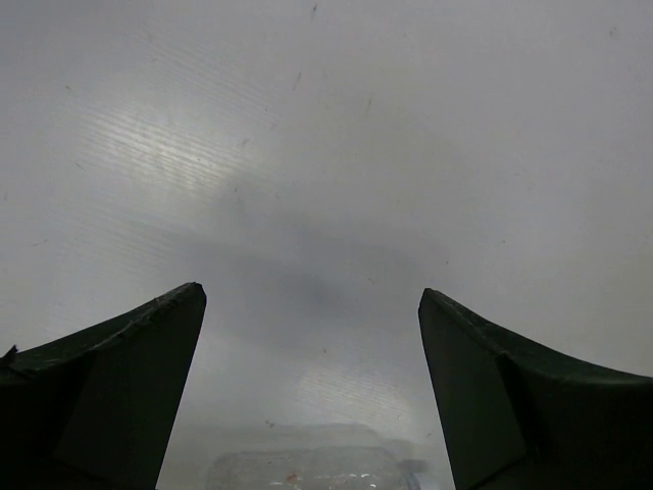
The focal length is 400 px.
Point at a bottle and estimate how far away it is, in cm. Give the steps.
Pixel: (324, 469)
Opposite edges: (211, 468), (400, 468)
Size in the image = 400 − 211 = 189 px
Actual size ≈ 18.4 cm
Distance = focal length × actual size ÷ size in the image = 400 × 18.4 ÷ 189 = 38.9 cm
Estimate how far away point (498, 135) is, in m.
0.372
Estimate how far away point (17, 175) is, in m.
0.289
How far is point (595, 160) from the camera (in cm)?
40.0
